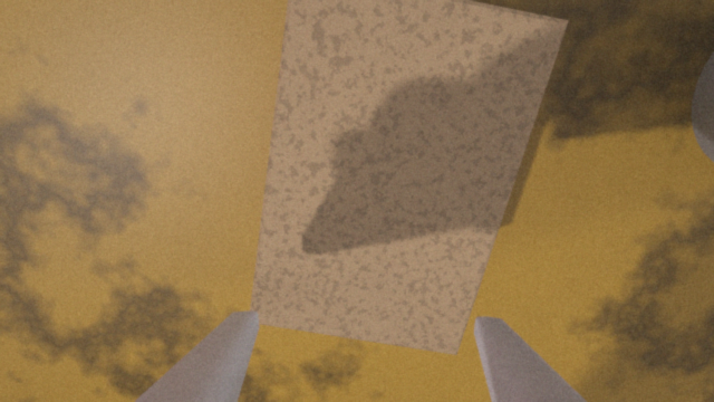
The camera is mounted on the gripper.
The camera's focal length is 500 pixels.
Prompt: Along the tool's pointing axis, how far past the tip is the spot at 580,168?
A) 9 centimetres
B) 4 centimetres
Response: A)

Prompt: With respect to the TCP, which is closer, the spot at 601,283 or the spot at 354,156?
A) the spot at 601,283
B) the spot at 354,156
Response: B)

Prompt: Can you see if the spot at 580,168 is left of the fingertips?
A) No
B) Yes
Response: A)

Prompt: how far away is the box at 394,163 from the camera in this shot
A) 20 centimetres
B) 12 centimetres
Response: B)

